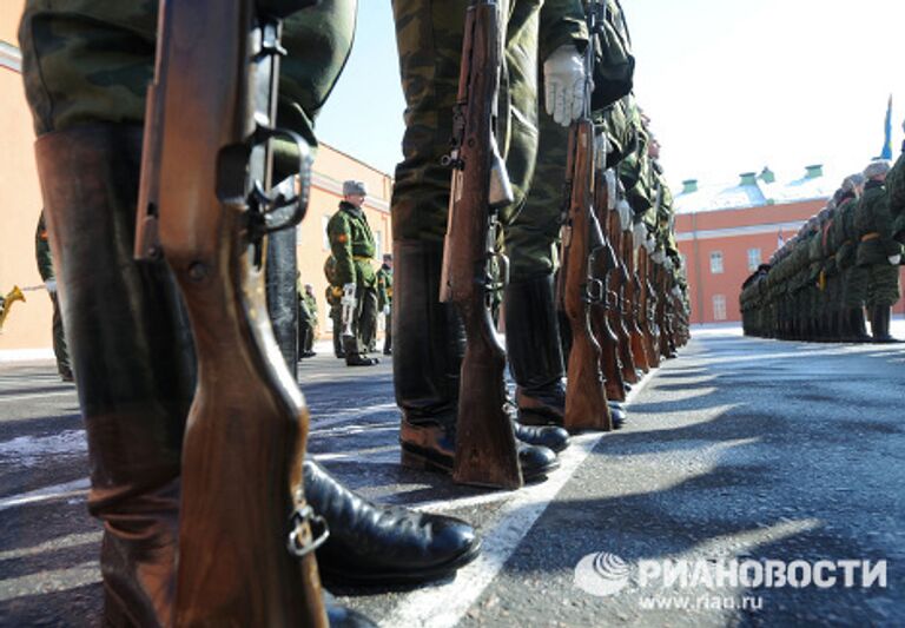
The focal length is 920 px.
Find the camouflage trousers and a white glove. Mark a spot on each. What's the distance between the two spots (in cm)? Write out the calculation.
Camouflage trousers: pixel (540, 209), depth ≈ 243.2 cm
White glove: pixel (565, 84), depth ≈ 235.5 cm
Difference in the image plane ≈ 31.5 cm
Depth difference = 243.2 - 235.5 = 7.7 cm
Total distance = √(difference in the image plane² + depth difference²) = √(31.5² + 7.7²) = 32.4 cm
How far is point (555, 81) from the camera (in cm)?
236.1
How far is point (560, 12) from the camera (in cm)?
234.3
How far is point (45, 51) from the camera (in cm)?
120.1
